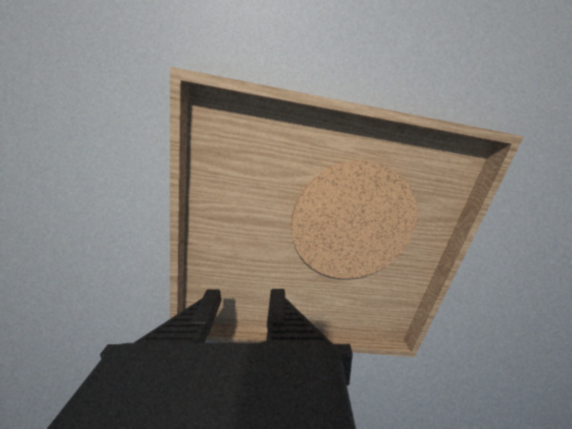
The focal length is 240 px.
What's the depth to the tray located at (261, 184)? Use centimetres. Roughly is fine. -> Approximately 16 centimetres.
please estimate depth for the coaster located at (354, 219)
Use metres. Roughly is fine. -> The depth is 0.17 metres.
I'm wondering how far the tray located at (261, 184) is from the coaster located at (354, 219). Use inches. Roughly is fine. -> I get 3 inches.
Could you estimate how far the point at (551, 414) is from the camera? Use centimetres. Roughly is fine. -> Estimated at 28 centimetres.
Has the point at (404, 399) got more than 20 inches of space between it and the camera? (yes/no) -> no
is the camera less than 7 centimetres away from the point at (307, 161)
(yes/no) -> no
